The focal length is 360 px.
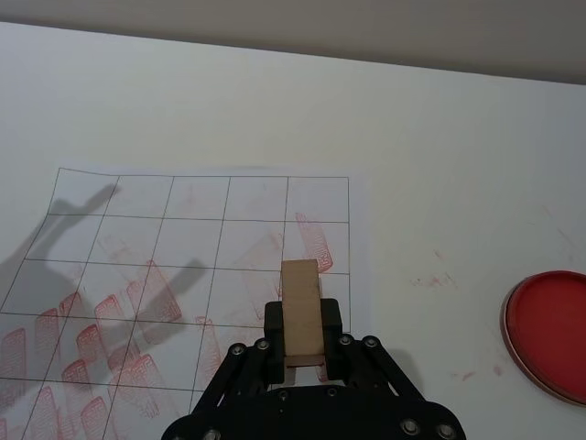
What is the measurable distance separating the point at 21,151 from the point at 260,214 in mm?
184

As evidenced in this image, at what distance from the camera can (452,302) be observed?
0.194 metres

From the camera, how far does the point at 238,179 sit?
0.770ft

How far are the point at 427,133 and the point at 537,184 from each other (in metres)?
0.072

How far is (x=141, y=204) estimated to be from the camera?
0.764 feet

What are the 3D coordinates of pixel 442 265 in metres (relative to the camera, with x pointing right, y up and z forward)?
(0.084, -0.025, 0.201)

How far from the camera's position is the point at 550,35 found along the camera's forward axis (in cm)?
24.5

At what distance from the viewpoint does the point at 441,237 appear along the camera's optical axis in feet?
0.680

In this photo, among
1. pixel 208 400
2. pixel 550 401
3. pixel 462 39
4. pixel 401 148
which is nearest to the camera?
pixel 208 400

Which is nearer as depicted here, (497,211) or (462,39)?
(497,211)

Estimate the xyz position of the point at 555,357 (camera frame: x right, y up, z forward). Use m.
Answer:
(0.134, -0.070, 0.182)

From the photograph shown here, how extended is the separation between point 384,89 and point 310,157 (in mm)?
77

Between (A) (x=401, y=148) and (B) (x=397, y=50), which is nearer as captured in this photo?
(A) (x=401, y=148)

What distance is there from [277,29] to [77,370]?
279 mm

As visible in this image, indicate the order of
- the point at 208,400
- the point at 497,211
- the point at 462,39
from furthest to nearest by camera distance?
the point at 462,39, the point at 497,211, the point at 208,400

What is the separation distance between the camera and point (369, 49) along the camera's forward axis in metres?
0.289

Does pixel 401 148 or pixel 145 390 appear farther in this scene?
pixel 401 148

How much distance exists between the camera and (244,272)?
210 mm

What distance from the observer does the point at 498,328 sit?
187 mm

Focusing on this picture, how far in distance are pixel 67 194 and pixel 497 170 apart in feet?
0.914

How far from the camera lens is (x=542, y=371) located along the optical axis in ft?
0.579

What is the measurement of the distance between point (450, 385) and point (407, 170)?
12.4cm

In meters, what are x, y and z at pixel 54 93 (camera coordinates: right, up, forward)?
(-0.185, 0.098, 0.278)
